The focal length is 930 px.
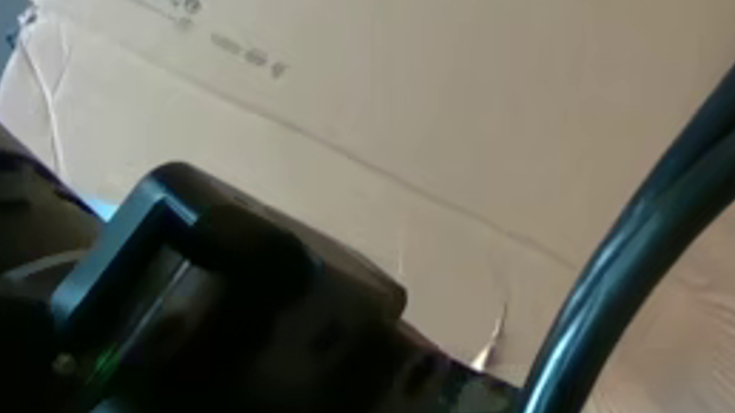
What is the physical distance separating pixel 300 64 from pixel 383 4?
0.106m

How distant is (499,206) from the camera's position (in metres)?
1.001

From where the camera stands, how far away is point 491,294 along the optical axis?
101.4 cm

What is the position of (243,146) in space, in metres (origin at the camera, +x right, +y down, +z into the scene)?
(-0.122, -0.063, 0.987)

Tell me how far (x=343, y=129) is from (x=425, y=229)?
0.138 meters

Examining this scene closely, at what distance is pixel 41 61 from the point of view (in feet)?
3.191

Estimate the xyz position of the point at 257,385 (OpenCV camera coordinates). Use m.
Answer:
(-0.015, 0.027, 0.144)

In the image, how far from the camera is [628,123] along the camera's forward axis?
99.2cm

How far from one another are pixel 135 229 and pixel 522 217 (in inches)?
35.24

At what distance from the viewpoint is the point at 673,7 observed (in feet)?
3.189

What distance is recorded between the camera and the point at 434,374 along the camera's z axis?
0.163 meters

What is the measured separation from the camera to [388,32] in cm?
97.4

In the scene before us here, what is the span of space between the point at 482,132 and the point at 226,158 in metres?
0.268

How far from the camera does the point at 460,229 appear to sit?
1003 mm

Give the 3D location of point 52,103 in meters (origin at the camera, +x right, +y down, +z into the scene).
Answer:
(-0.306, -0.104, 0.979)

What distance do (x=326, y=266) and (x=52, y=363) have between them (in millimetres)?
39

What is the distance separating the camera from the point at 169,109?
3.218 ft

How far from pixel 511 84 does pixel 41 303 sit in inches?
34.80
